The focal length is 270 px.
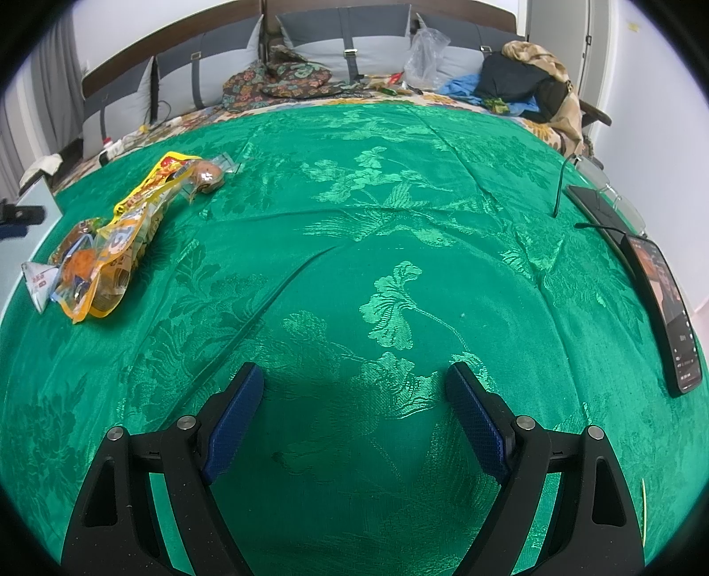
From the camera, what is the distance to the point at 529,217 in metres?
0.185

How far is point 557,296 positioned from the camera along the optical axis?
0.136m

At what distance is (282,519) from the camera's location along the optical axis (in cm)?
7.7

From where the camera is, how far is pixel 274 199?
0.203m

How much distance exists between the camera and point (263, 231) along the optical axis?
17.7cm

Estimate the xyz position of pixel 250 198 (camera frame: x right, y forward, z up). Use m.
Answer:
(-0.085, 0.207, 0.078)

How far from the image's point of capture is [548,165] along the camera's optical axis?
26.4cm

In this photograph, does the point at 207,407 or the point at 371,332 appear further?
the point at 371,332

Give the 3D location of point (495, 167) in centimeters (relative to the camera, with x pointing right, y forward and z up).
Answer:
(15.4, 24.0, 13.4)

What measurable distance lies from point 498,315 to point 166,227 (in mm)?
255

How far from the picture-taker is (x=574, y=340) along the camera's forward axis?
0.384 feet

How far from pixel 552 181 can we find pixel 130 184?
55.6cm

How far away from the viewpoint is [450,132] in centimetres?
30.6

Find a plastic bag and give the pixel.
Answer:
[425, 48]

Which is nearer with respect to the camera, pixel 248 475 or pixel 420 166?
pixel 248 475

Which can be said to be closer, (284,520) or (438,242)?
(284,520)

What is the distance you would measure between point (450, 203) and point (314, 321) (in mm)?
140

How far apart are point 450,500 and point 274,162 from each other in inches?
11.69
